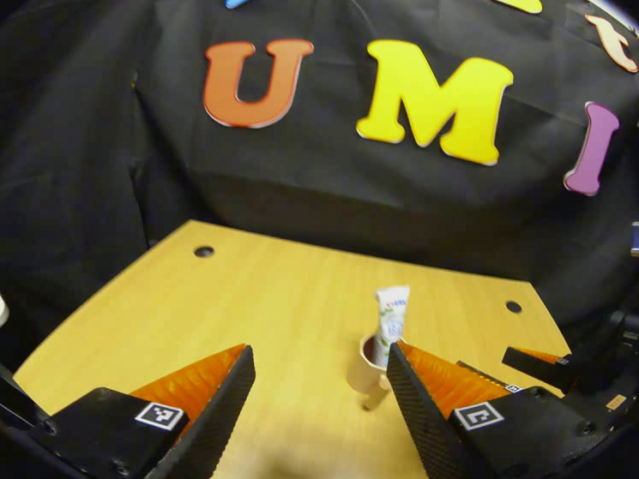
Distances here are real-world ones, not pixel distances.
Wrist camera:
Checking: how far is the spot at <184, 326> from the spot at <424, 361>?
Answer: ~44.8 cm
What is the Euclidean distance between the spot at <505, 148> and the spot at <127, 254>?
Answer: ~112.7 cm
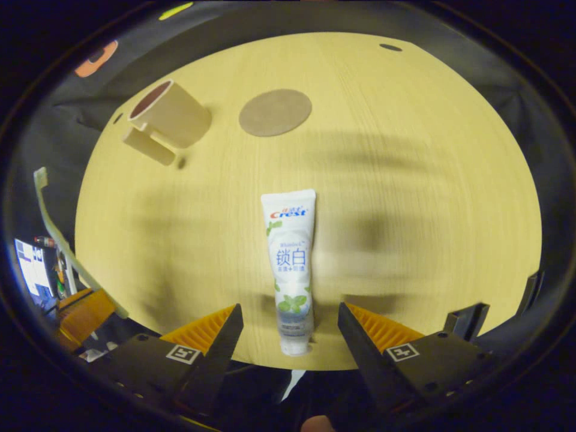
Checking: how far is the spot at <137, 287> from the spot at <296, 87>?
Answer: ~41.6 cm
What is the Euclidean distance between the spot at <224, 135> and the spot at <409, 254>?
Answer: ~26.0 cm
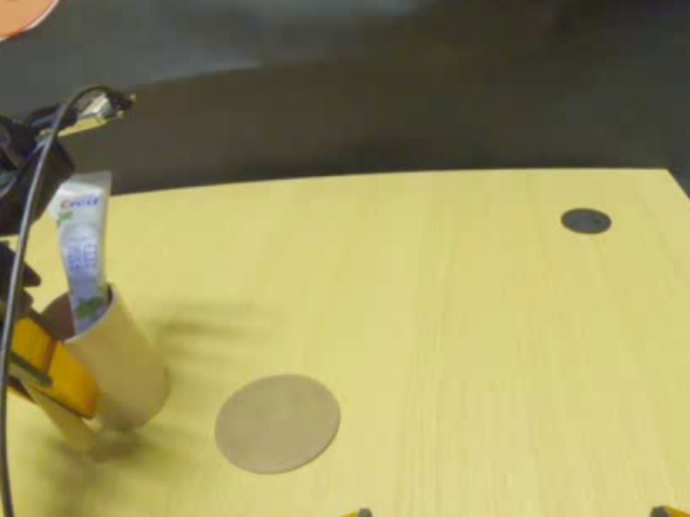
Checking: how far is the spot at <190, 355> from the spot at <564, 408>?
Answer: ~32.5 cm
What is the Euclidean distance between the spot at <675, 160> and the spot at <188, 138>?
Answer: ~68.5 cm
